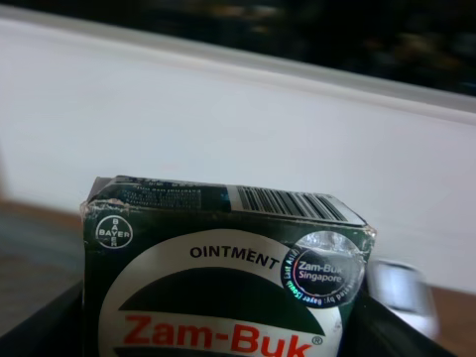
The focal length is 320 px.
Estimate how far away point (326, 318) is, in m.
0.072
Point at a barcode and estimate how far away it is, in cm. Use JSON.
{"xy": [310, 206], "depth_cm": 7.7}
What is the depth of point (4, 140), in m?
0.588
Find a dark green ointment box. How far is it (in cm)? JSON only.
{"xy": [225, 264], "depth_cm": 6.9}
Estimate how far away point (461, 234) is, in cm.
59.1
